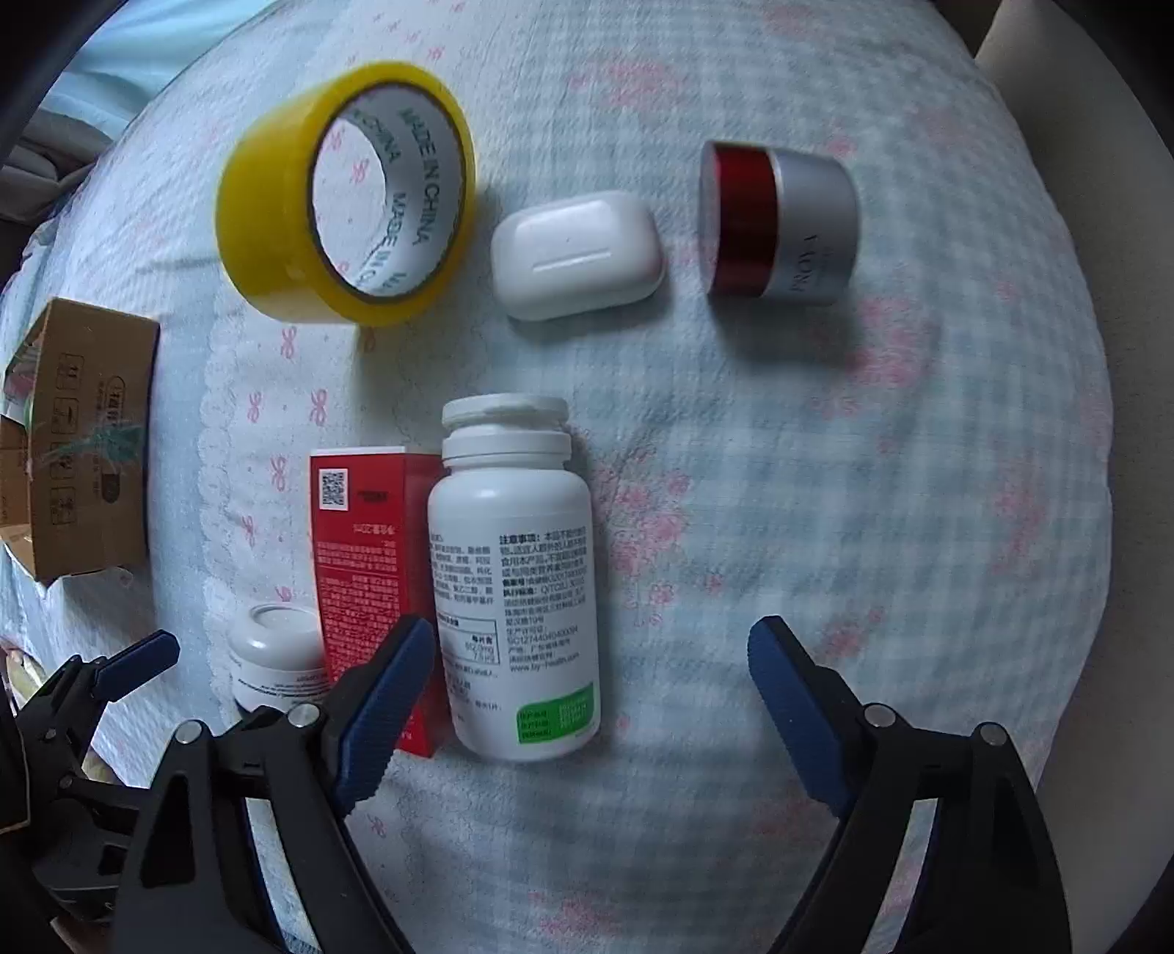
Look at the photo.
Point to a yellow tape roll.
345,199
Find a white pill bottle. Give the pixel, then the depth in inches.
514,580, 4 inches
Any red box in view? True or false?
True.
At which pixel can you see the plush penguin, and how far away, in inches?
Plush penguin not found.
